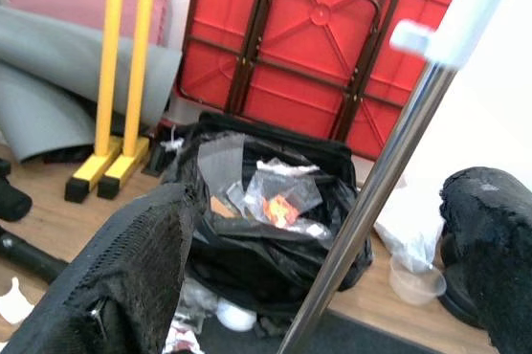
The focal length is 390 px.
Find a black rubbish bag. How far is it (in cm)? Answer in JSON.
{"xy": [260, 266], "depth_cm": 79.5}
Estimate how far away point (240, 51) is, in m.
1.295
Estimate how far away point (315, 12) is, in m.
1.220
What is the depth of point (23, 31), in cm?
105.6
